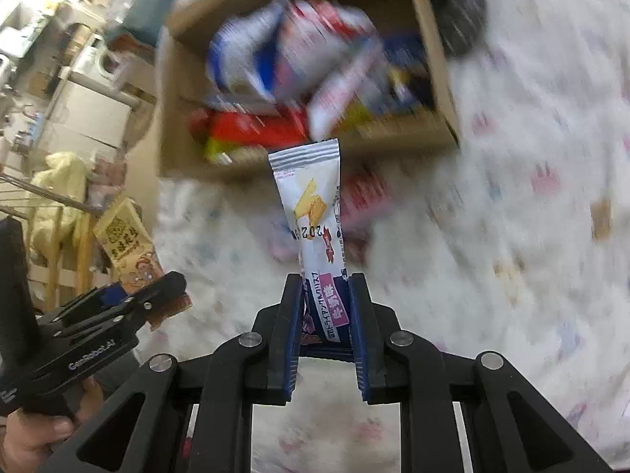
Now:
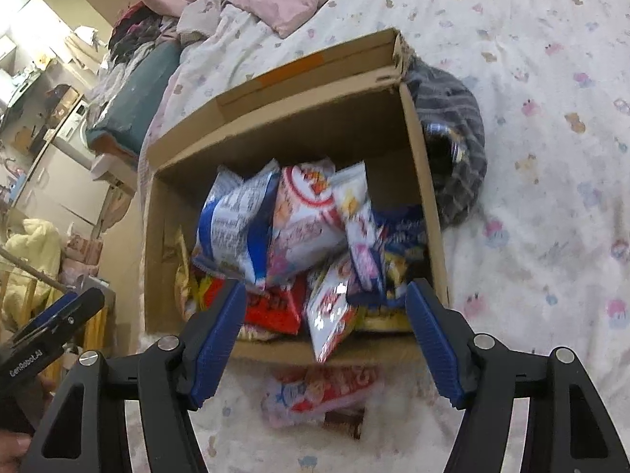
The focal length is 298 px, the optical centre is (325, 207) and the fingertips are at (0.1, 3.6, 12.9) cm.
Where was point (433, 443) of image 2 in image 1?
[446, 272]
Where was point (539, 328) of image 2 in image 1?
[552, 148]
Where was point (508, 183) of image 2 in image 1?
[511, 22]
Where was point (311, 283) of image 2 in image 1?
[315, 93]
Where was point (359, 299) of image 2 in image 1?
[361, 94]
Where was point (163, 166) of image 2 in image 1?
[179, 26]
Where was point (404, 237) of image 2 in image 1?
[405, 53]
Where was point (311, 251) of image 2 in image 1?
[315, 60]
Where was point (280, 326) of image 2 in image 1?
[288, 143]
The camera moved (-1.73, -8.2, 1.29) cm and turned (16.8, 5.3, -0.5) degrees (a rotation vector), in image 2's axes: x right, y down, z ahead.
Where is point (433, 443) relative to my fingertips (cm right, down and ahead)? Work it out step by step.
Same point in image 1: (446, 272)
Lens distortion: too large to triangulate
Depth ≈ 16.6 cm
Right of the camera ≈ 8.4 cm
Down from the camera ≈ 18.3 cm
Offset = (right, down, depth) − fingertips = (8.4, 18.3, 16.6) − (0.1, 3.6, 12.9) = (8.3, 14.7, 3.7) cm
If I closed now, would that point be between the fingertips? no
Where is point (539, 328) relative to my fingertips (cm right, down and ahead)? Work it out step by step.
Same point in image 1: (552, 148)
Lens distortion: too large to triangulate
Depth ≈ 17.1 cm
Right of the camera ≈ 16.4 cm
Down from the camera ≈ 9.3 cm
Offset = (right, down, depth) − fingertips = (16.4, 9.3, 17.1) − (0.1, 3.6, 12.9) = (16.3, 5.7, 4.2) cm
If I closed now, would that point be between the fingertips? no
